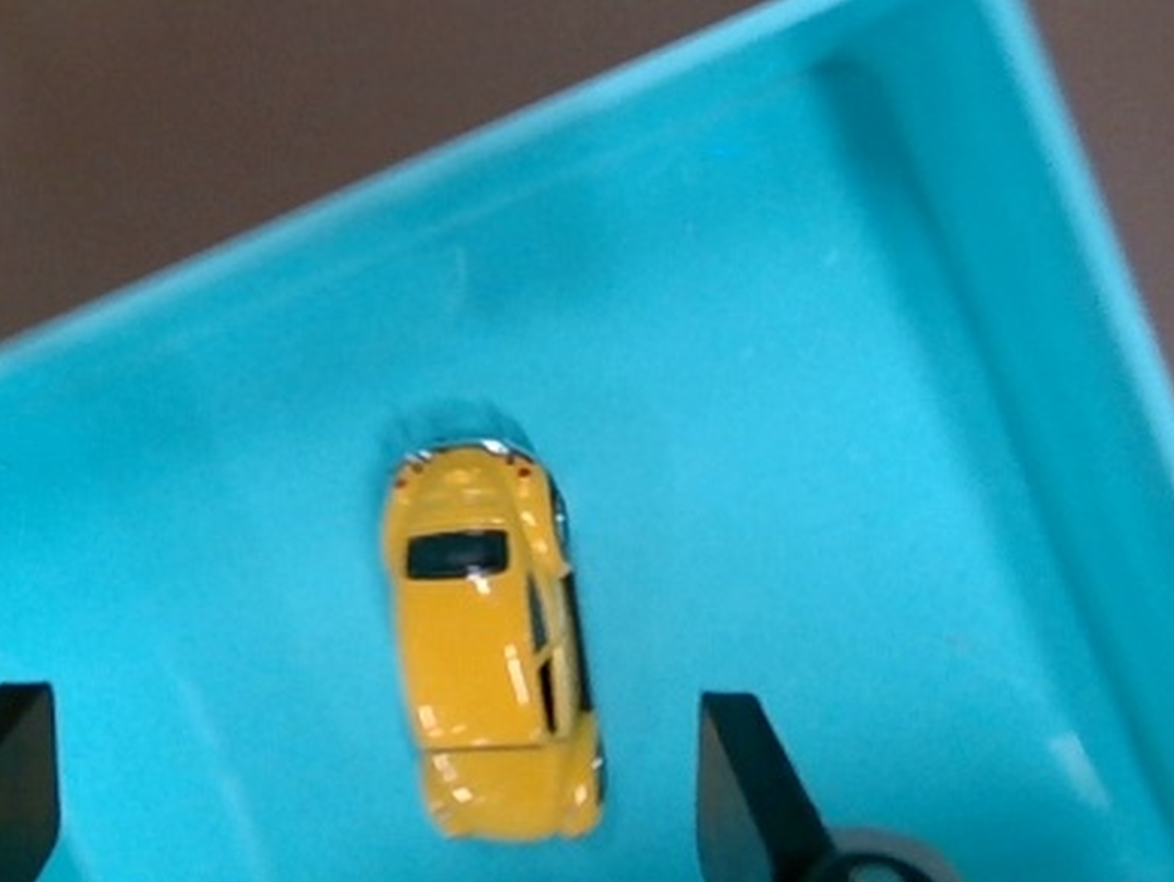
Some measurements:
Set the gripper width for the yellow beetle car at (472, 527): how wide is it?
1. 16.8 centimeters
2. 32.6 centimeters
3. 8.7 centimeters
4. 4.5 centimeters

4. 4.5 centimeters

